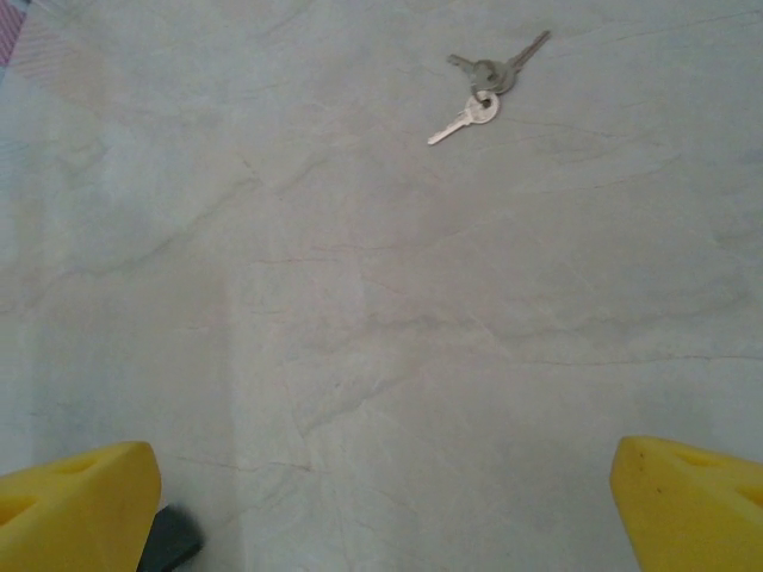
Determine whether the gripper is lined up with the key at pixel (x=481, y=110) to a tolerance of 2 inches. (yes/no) No
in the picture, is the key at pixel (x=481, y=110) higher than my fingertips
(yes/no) Yes
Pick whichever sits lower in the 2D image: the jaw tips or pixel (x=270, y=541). Pixel (x=270, y=541)
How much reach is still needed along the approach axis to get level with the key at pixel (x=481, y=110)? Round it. Approximately 7 inches
